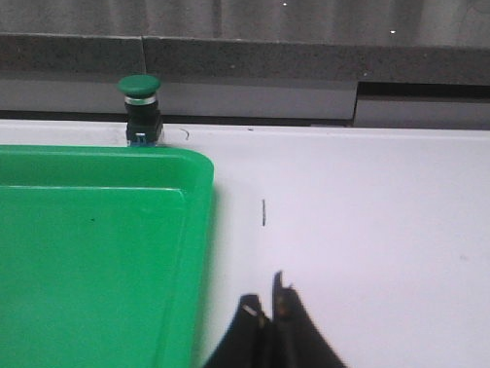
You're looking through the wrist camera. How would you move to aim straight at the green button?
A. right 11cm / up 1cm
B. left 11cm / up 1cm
B
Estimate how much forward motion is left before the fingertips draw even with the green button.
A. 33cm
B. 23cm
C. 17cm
A
